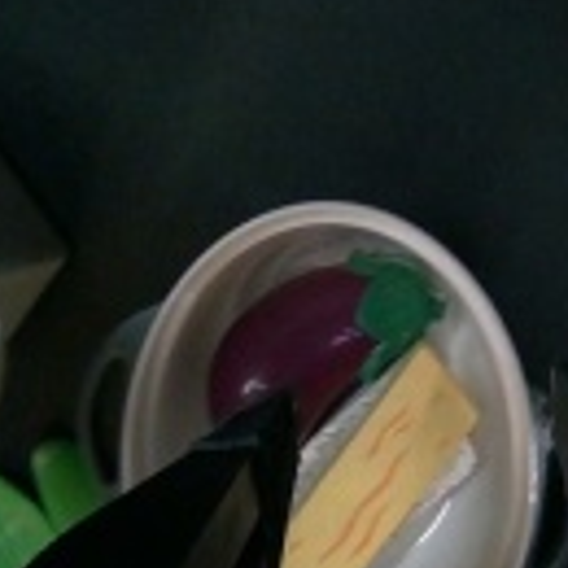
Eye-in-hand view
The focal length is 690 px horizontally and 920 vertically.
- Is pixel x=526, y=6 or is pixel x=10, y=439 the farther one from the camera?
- My answer is pixel x=10, y=439.
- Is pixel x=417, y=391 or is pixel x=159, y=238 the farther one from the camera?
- My answer is pixel x=159, y=238.
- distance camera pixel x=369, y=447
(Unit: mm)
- 218 millimeters from the camera.
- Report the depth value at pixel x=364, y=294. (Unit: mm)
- That's 216 millimeters.
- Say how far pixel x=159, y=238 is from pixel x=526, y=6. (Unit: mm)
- Roughly 137 millimeters in a straight line.
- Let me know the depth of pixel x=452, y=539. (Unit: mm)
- About 218 millimeters from the camera.
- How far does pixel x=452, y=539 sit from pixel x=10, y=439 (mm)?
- roughly 161 millimeters
